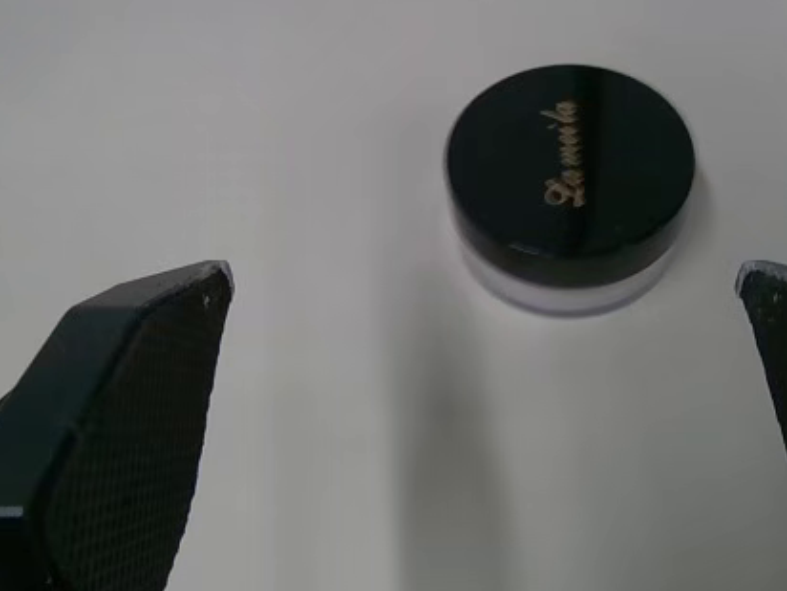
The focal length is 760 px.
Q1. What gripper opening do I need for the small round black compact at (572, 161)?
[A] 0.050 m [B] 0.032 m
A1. [A]

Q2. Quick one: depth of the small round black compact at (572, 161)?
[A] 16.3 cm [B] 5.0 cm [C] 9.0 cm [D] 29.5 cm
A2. [A]

